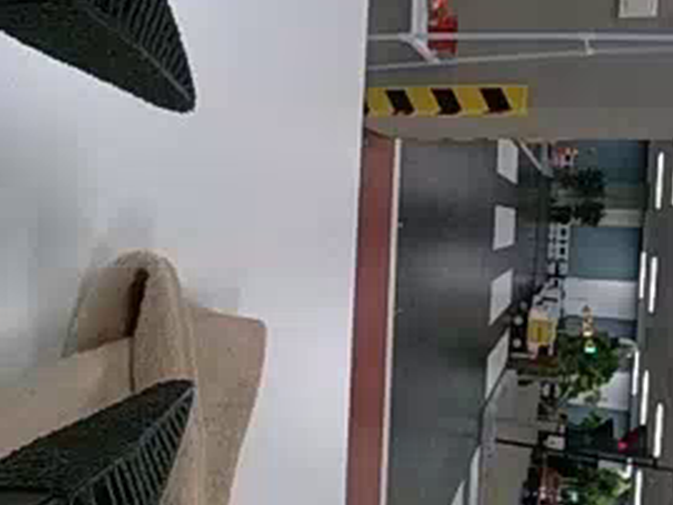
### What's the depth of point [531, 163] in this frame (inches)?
378.0

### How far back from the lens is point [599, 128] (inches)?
85.9

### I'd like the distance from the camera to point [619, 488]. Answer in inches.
436.6

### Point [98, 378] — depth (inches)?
10.8

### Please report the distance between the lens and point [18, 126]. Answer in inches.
9.9

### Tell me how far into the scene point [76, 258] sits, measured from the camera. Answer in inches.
11.0

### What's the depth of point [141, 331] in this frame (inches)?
11.2

